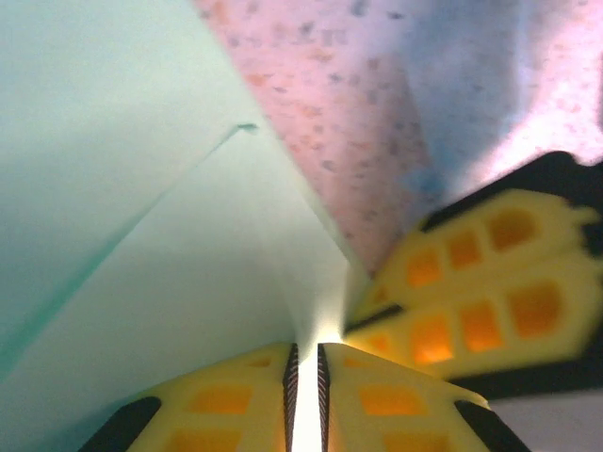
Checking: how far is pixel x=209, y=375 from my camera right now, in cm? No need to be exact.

7

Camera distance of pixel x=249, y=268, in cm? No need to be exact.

8

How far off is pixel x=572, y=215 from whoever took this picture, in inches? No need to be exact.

3

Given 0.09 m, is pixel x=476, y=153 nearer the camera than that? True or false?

False

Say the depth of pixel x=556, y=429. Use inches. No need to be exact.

3

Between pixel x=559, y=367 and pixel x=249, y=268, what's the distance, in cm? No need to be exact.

6

